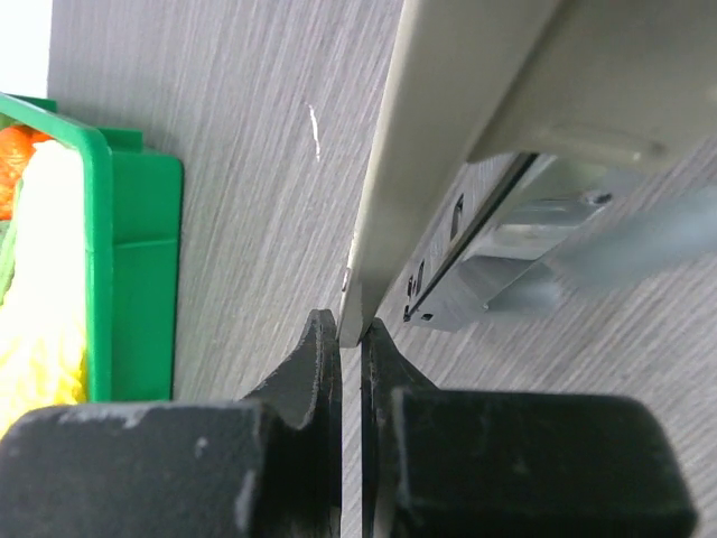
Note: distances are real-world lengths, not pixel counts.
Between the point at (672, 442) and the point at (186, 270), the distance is 27.3cm.
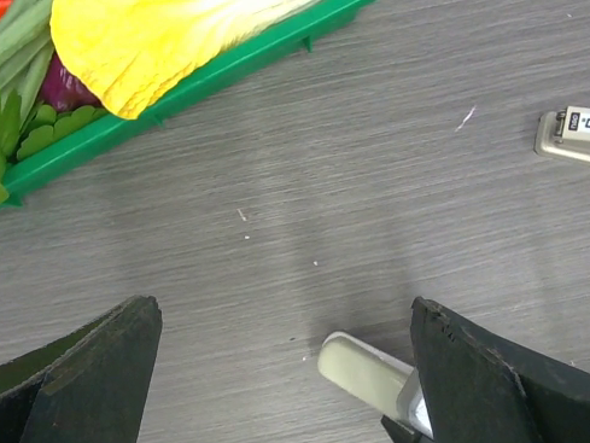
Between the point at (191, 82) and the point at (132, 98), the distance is 4.4cm.
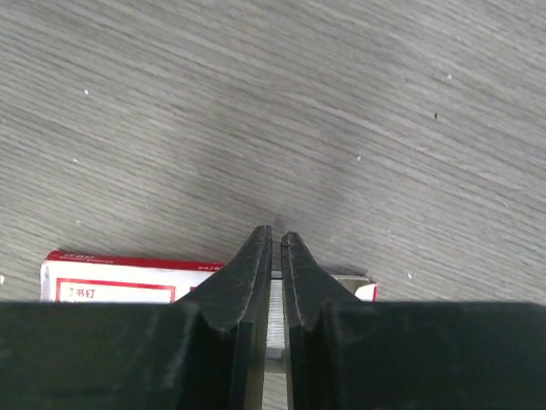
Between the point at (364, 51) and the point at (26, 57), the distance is 12.6cm.
